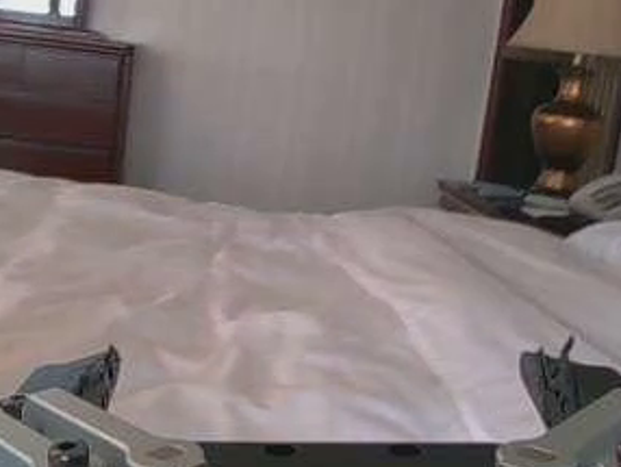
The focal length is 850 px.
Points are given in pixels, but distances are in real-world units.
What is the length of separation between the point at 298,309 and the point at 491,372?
0.289m

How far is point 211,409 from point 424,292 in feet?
1.342

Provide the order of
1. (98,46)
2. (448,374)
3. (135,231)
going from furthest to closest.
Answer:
(98,46) → (135,231) → (448,374)

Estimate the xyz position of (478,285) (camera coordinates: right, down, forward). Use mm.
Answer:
(221, 67, 1141)

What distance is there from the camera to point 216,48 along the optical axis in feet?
11.875

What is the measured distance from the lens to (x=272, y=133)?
12.290 feet

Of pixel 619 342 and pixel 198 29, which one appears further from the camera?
pixel 198 29

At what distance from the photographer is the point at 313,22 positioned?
3.664 metres

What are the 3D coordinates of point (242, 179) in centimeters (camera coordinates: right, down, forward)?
(-30.7, -24.6, 376.8)

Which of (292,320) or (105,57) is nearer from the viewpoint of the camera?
(292,320)

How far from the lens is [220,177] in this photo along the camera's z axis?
3751 mm

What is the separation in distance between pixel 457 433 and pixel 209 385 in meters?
0.241

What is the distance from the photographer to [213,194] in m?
3.762

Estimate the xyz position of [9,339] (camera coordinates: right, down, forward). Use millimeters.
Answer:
(-301, 106, 847)

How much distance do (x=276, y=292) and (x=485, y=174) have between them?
276.0 centimetres

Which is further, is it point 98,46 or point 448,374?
point 98,46

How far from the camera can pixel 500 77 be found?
3.720 m

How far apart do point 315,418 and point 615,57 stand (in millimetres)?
1897

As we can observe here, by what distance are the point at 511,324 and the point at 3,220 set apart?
0.801 metres

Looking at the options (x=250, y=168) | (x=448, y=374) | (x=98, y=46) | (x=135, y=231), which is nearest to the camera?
(x=448, y=374)

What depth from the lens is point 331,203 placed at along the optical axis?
385.9cm

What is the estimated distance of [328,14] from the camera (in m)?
3.666

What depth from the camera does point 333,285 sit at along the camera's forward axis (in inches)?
50.76
